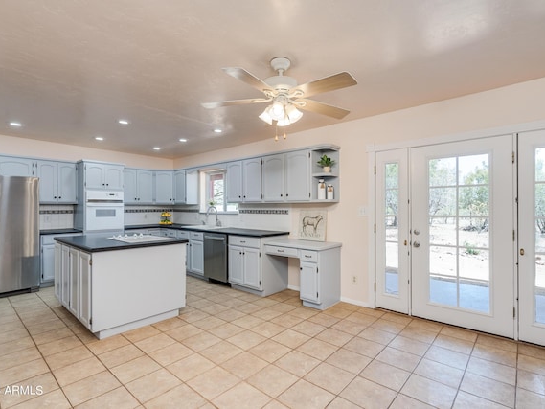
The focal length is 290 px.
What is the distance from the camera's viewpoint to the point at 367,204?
3.71 meters

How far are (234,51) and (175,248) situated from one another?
223 centimetres

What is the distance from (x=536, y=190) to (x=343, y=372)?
7.79ft

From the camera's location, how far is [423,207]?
326cm

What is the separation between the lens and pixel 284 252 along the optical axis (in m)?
4.03

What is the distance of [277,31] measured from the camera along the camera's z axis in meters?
1.89

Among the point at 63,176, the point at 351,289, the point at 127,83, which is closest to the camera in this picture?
the point at 127,83

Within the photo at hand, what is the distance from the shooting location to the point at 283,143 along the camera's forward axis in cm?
467

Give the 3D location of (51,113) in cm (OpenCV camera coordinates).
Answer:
(-264, -109, 360)

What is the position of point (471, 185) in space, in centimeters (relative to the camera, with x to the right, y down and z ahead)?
(205, -20, 297)

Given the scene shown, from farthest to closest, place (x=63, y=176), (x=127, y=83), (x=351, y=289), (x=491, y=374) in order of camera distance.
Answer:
(x=63, y=176), (x=351, y=289), (x=127, y=83), (x=491, y=374)

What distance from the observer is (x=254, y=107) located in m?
3.36

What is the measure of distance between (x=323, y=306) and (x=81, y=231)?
4229mm

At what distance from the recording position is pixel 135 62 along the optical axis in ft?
7.68

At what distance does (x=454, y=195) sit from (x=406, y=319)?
1.48 meters

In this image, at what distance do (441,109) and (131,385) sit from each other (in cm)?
379

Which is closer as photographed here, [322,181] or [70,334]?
[70,334]

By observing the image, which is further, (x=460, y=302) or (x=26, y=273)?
(x=26, y=273)

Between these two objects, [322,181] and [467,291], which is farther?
[322,181]

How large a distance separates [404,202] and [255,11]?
2598mm

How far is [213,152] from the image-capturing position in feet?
19.7

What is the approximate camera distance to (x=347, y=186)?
3.92m

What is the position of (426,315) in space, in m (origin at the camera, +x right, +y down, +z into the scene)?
(1.73, 1.24, 3.25)
